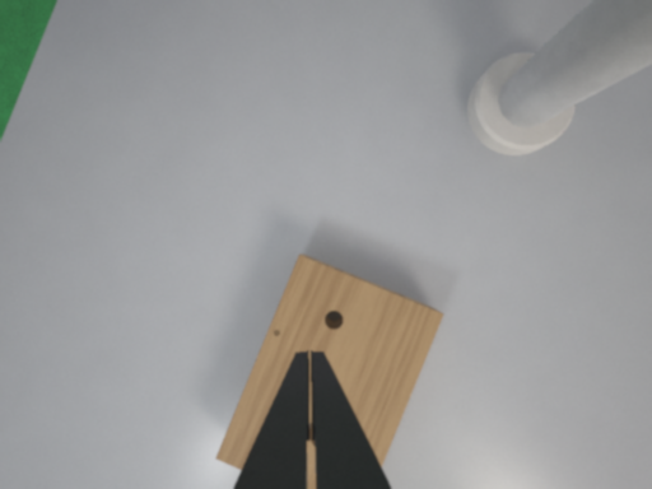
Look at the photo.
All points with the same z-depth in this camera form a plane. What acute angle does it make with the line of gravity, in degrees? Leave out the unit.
88
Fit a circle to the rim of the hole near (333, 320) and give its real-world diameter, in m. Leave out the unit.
0.016
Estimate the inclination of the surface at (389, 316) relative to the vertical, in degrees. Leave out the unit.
90
